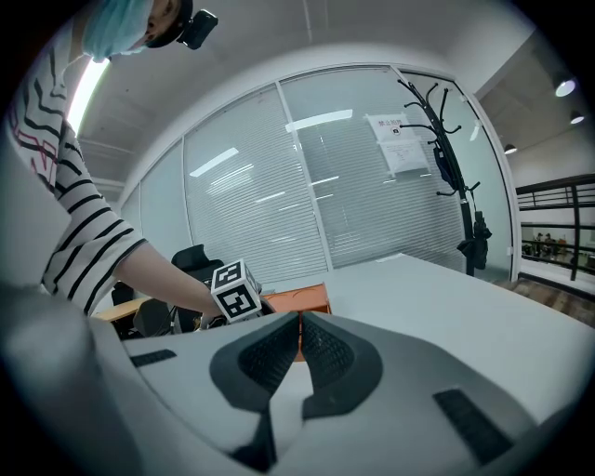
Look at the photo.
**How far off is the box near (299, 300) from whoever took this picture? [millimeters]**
411

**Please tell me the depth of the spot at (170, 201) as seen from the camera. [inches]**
44.7

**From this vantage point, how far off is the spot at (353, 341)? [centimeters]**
5.9

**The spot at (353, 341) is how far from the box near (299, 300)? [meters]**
0.379

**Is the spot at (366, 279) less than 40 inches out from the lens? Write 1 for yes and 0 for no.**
1

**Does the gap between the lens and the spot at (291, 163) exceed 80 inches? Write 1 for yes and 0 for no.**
0

